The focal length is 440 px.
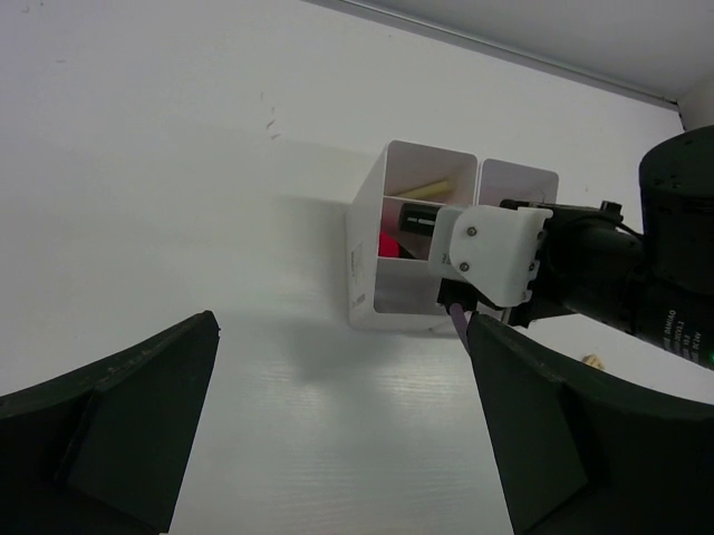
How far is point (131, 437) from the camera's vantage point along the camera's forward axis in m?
0.09

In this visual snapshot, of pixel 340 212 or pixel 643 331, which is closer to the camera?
pixel 643 331

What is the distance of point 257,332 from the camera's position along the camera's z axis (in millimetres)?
424

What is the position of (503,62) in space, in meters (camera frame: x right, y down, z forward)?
(0.224, -0.322, 0.681)

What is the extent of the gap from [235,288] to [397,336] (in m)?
0.18

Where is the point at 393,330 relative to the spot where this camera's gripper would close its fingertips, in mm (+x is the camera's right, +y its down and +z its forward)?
(41, 49, 320)

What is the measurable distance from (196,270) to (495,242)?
0.30 metres

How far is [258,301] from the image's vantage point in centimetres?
43.5

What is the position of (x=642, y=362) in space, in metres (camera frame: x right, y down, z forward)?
(0.369, 0.125, 0.568)

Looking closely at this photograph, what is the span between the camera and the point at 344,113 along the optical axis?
1.795 feet

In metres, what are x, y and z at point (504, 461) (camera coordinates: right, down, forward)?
(0.038, 0.051, 0.114)

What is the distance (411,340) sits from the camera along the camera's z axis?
1.553 ft

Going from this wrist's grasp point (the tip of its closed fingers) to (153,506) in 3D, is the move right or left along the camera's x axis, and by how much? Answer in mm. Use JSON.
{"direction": "left", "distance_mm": 43}

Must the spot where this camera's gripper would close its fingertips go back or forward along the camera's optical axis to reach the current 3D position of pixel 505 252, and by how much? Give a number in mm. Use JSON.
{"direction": "forward", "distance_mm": 77}

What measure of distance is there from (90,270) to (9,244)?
0.07 metres

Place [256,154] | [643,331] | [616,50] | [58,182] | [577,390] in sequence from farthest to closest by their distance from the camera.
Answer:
[616,50], [256,154], [58,182], [643,331], [577,390]

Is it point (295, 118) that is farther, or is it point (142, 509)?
point (295, 118)

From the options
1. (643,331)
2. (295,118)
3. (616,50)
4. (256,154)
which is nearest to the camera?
(643,331)

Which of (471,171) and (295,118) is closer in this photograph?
(471,171)

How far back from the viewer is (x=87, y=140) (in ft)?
1.42

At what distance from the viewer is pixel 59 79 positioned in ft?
1.46

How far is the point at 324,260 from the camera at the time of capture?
1.549 feet

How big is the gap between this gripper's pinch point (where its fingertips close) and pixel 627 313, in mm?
174

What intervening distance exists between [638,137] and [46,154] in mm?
842

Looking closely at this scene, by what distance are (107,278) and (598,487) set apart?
1.398 ft

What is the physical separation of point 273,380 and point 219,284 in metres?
0.11

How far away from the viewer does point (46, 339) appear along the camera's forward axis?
14.41 inches
